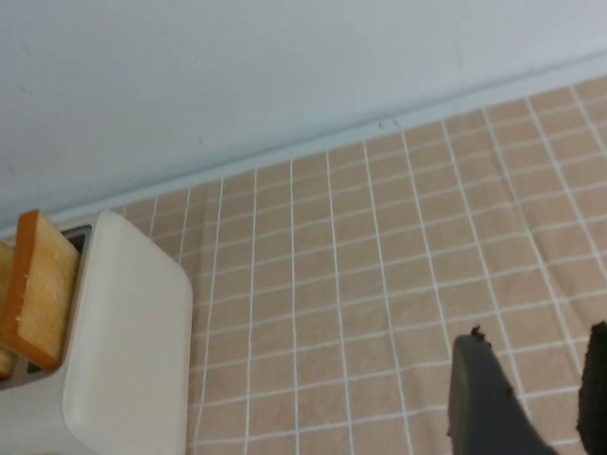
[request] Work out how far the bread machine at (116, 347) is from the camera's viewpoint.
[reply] 18.2 inches
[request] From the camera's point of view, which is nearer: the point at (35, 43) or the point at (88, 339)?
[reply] the point at (88, 339)
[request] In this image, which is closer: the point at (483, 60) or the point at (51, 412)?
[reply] the point at (51, 412)
